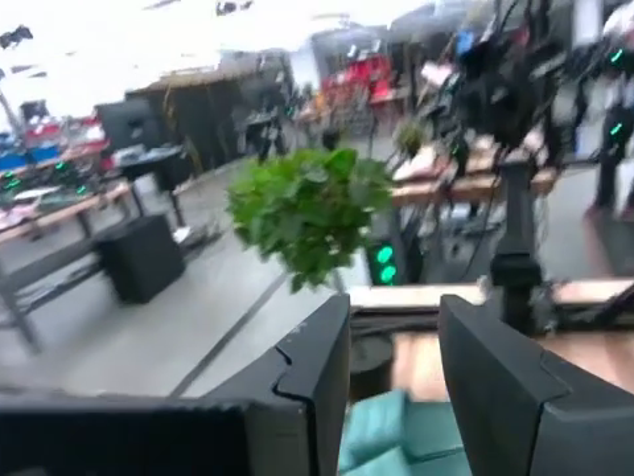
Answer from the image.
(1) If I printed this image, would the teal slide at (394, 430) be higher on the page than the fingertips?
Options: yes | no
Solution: no
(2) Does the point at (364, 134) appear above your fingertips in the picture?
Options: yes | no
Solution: yes
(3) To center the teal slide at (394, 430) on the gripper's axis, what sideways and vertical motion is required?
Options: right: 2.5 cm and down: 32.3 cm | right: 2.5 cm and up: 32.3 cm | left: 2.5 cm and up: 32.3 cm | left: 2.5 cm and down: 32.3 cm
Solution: right: 2.5 cm and down: 32.3 cm
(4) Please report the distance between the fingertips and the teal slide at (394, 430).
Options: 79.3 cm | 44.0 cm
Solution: 44.0 cm
